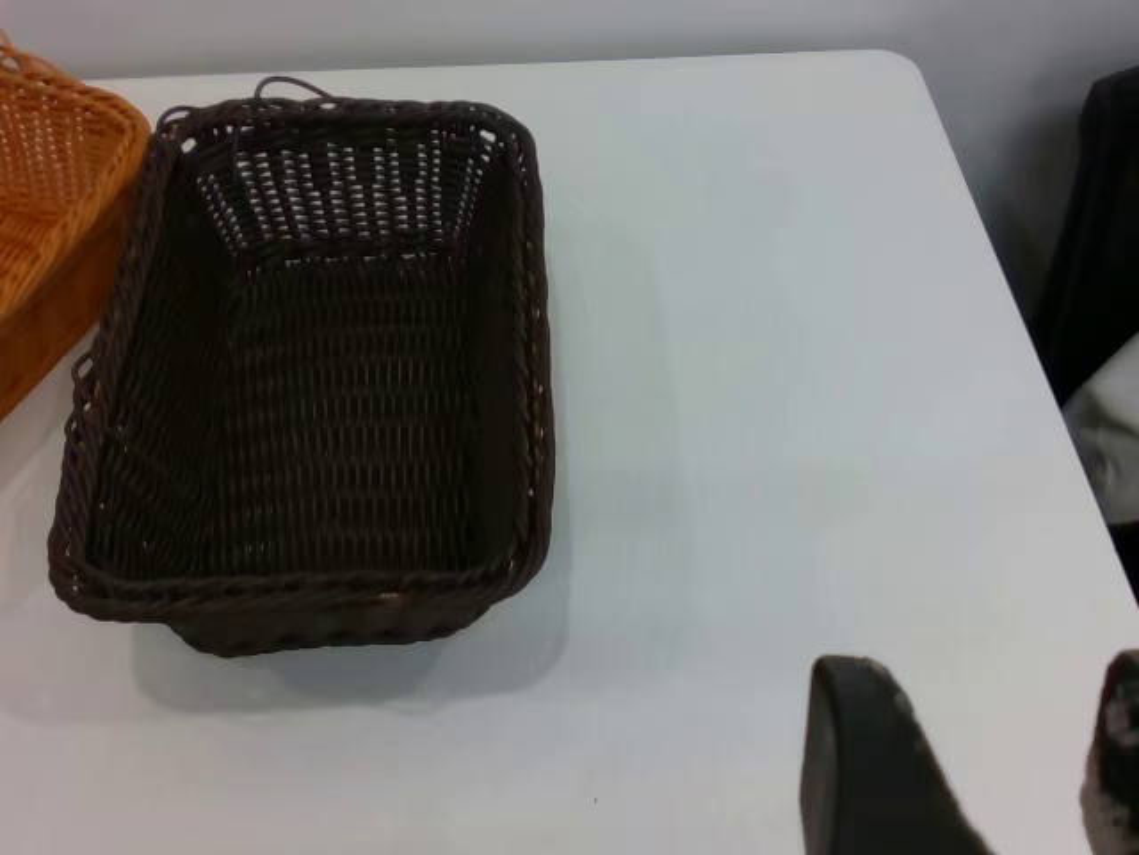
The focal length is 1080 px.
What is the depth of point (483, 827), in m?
0.454
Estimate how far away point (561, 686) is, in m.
0.486
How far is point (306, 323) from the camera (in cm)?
59.5
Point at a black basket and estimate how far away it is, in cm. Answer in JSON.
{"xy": [310, 364], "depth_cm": 57.9}
